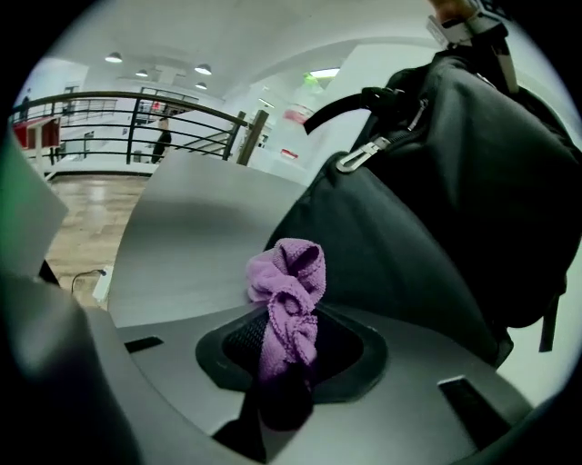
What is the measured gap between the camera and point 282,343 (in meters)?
0.078

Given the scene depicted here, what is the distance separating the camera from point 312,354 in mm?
75

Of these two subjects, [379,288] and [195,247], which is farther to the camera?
[195,247]

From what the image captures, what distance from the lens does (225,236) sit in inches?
7.58

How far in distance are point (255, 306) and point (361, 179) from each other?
0.401 feet

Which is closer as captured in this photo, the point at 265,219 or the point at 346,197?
the point at 346,197

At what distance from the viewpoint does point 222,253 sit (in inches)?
6.46

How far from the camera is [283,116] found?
64.8 cm

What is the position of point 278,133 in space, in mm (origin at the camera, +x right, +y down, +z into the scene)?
(-93, -583, 695)

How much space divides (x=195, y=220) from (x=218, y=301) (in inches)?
5.29

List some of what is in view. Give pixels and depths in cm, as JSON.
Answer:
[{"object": "cloth", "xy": [289, 282], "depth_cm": 9.9}]

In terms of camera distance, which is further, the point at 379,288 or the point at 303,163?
the point at 303,163

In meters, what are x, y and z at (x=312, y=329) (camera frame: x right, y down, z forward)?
(0.012, 0.066, 0.083)

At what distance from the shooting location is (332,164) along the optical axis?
0.354 feet

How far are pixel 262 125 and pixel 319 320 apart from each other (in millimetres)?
2383

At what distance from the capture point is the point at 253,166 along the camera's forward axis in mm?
808

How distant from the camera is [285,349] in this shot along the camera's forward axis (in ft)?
0.250
